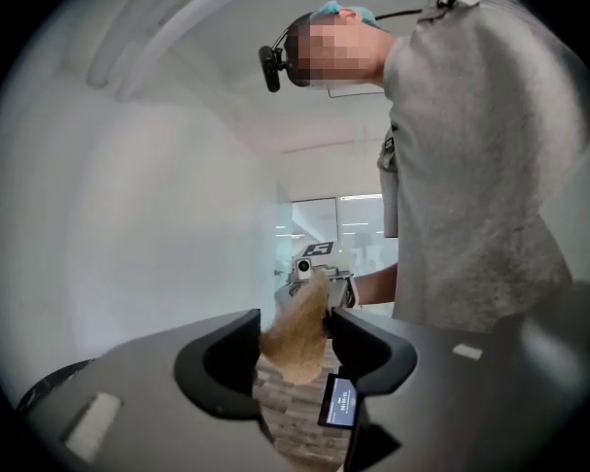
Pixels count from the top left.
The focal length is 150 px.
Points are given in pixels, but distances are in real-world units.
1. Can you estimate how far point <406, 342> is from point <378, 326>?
19 millimeters
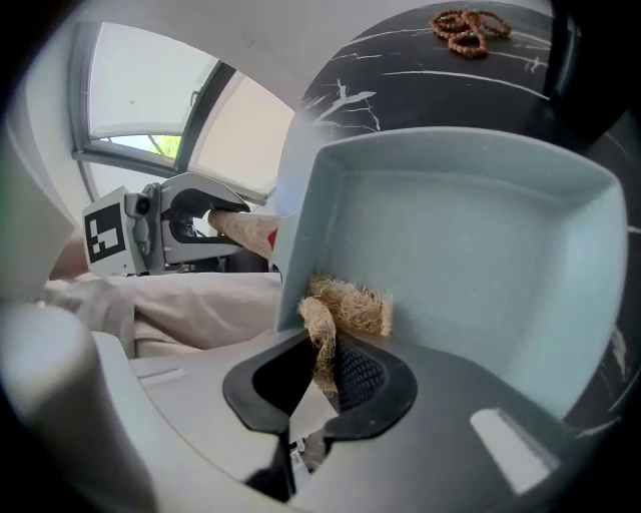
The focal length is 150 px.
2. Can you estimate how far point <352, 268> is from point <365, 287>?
17 millimeters
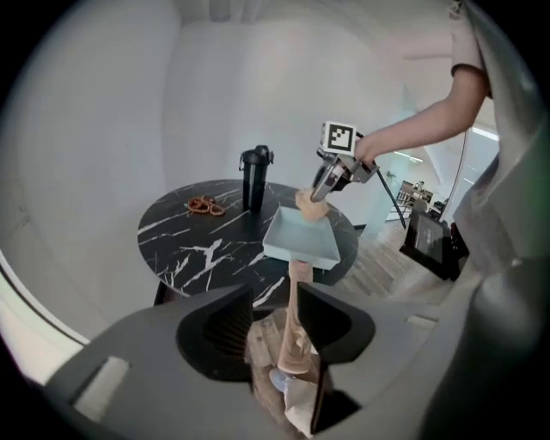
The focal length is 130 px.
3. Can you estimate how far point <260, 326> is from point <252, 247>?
778 millimeters
